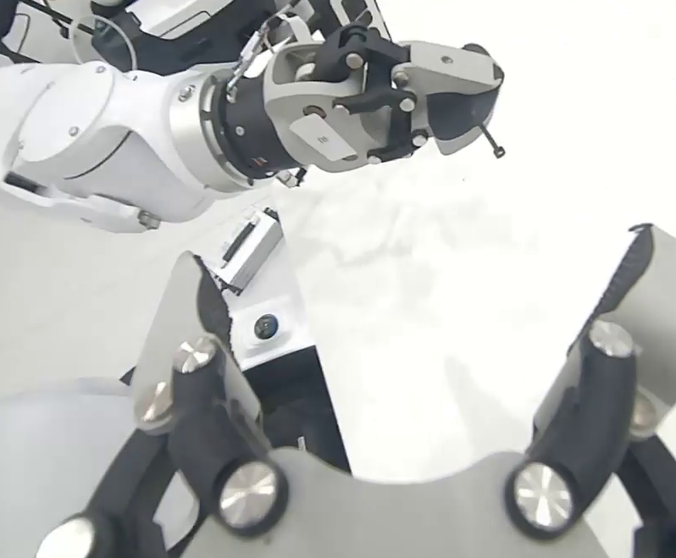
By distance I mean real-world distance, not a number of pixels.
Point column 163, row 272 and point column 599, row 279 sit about 151.5cm from each other.
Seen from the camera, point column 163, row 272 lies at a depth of 154.4cm.
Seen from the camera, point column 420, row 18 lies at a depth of 42.5cm.
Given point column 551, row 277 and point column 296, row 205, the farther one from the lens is point column 296, row 205.
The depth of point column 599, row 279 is 27.0cm.
